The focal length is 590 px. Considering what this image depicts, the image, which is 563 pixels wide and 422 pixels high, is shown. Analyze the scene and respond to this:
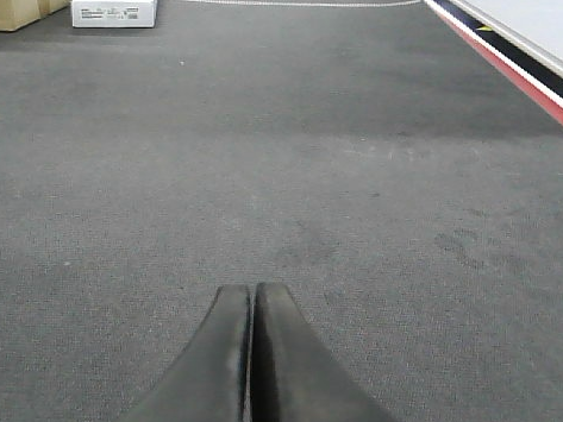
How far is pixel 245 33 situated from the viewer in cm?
101.8

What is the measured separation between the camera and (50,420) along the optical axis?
299mm

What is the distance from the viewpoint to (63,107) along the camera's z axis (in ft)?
2.21

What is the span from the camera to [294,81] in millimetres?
795

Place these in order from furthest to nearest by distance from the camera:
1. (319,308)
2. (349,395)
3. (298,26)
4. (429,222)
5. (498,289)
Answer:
(298,26)
(429,222)
(498,289)
(319,308)
(349,395)

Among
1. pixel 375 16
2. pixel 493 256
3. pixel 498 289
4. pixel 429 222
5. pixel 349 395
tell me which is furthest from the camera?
pixel 375 16

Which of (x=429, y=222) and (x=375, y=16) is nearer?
(x=429, y=222)

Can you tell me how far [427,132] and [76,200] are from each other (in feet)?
1.24

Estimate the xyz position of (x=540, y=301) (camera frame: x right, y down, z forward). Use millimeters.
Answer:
(169, 59, 402)

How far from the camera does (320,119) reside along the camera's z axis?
0.68 metres

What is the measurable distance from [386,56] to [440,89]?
0.534ft

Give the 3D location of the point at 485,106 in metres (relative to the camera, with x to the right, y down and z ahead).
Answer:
(0.246, -0.128, 0.725)

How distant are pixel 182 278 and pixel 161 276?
0.048 ft

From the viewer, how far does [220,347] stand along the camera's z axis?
9.1 centimetres

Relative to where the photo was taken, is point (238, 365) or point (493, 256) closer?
point (238, 365)

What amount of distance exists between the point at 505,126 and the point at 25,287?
1.719 feet

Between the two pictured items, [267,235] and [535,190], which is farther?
[535,190]

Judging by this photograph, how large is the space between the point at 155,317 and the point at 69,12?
0.94 metres

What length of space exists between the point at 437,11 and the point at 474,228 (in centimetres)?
86.6

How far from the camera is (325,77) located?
815 millimetres

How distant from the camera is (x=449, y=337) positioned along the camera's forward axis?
1.203ft

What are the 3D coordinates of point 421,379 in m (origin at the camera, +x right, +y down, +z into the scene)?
(0.077, 0.093, 0.336)

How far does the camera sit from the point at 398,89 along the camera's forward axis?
2.553 feet
